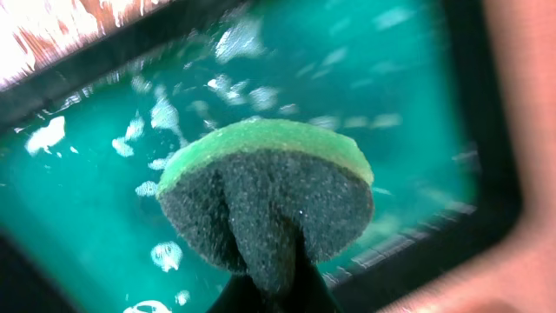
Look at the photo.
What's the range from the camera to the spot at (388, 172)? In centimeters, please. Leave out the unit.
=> 16.7
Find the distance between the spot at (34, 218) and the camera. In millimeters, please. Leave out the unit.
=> 144
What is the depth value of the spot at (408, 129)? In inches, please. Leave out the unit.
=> 6.3
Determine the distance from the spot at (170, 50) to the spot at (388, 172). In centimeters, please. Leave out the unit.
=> 13.4
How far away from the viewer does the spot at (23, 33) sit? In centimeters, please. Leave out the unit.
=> 12.3
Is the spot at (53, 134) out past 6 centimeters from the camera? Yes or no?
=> yes
